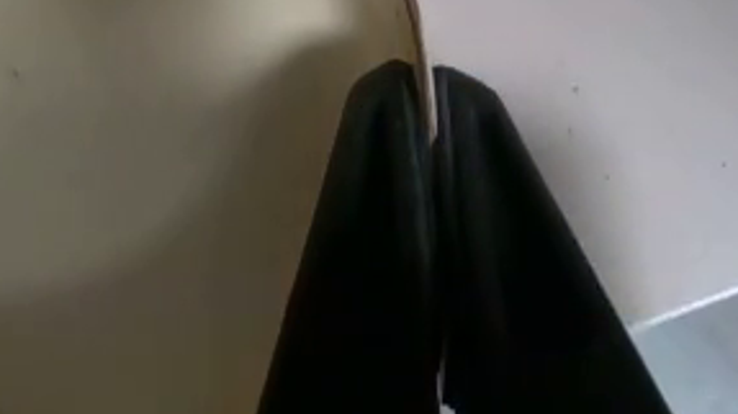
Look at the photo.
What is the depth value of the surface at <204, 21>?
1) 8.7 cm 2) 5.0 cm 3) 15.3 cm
3
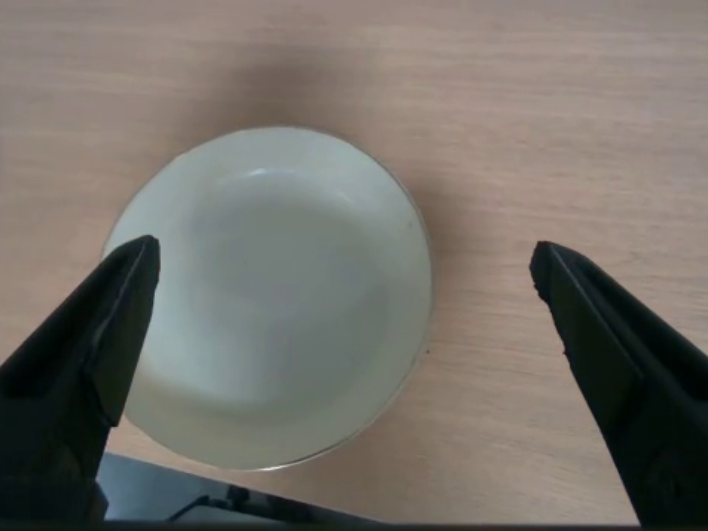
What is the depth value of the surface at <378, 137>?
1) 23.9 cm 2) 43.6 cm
1
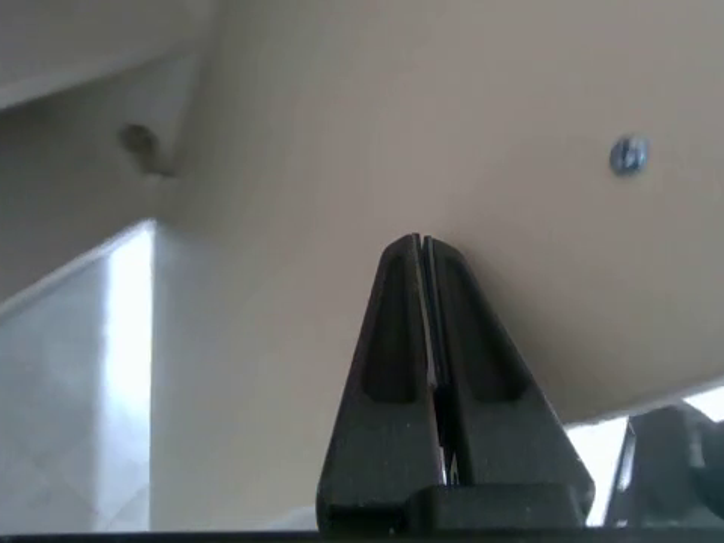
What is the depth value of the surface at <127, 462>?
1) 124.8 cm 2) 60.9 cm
2
